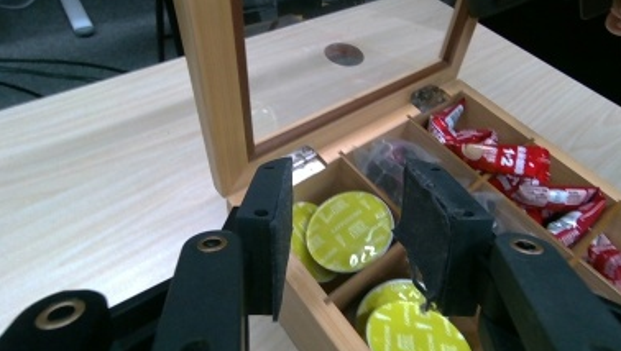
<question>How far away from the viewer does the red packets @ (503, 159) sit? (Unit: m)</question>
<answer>0.234</answer>
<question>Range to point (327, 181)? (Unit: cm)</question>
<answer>24.3</answer>
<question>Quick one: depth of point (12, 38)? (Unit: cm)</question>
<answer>133.2</answer>
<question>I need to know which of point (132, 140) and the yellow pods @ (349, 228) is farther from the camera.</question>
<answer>point (132, 140)</answer>
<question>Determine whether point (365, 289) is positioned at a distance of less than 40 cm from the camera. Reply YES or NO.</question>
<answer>YES</answer>
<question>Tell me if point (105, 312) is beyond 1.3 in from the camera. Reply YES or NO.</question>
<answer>YES</answer>
